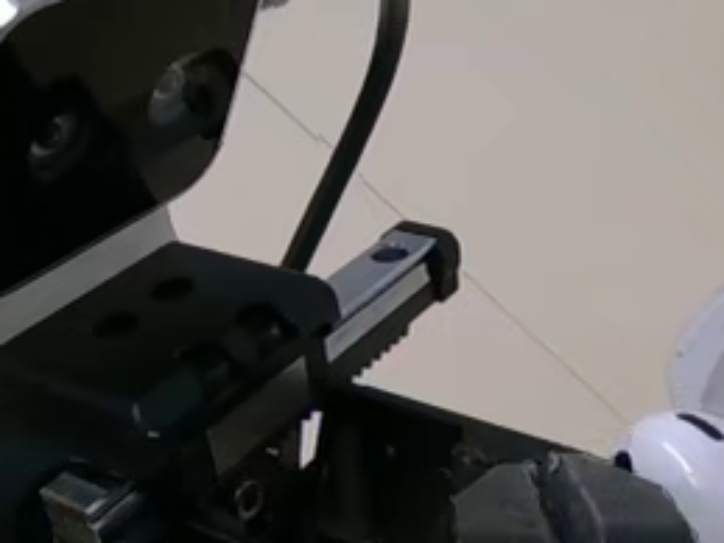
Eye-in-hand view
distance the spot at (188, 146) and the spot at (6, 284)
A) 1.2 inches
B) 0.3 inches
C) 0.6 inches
A
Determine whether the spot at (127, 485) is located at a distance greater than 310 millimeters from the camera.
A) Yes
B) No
B
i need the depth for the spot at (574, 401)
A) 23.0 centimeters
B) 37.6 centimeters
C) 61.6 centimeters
B
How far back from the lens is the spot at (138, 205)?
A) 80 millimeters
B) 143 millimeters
B
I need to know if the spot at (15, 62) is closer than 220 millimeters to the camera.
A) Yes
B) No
A
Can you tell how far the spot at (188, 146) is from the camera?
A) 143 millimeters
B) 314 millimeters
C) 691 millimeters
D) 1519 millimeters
A
